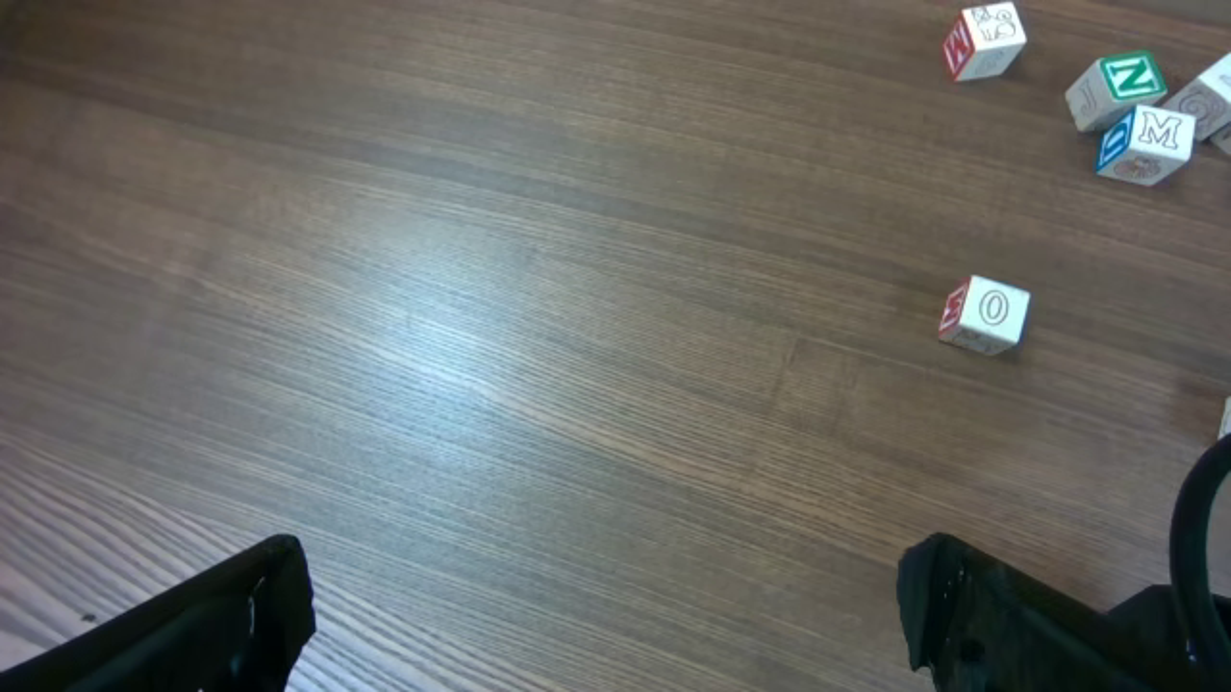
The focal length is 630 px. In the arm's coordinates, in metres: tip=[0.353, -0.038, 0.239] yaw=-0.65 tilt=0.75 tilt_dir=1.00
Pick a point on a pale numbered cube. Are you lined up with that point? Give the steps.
Pale numbered cube: pixel (1147, 141)
Spot straight below the gripper: (648, 546)
Gap right in the picture ~ 0.278 m
Gap up in the picture ~ 0.215 m
Picture right, in the arm's axes = (cos(yaw), sin(yaw)) = (cos(-0.65), sin(-0.65)) = (0.796, -0.605)
Picture up, in the arm's axes = (-sin(yaw), cos(yaw)) = (0.605, 0.796)
Move = gap right * picture right + gap up * picture up = 0.278 * (0.796, -0.605) + 0.215 * (0.605, 0.796) = (0.351, 0.003) m
Goal = tip + move = (0.353, -0.038) + (0.351, 0.003) = (0.704, -0.035) m
Distance to move = sqrt(0.351**2 + 0.003**2) = 0.351 m
Lined up (within 0.02 m)? 0.351 >= 0.02, so no
